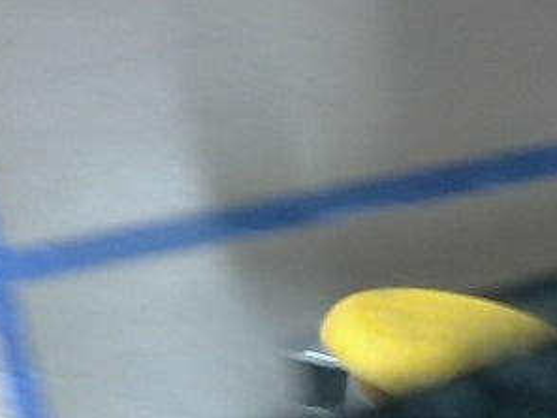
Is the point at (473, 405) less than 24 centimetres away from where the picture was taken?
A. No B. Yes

B

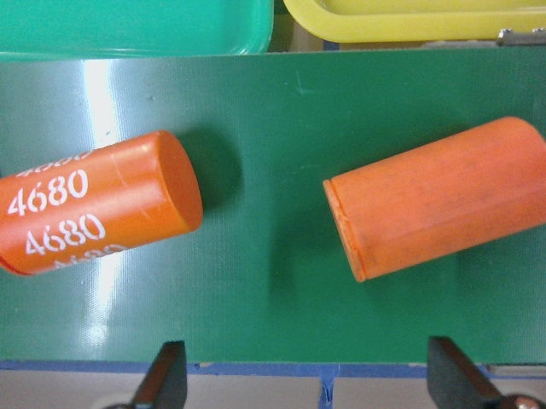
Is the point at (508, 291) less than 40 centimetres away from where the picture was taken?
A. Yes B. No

A

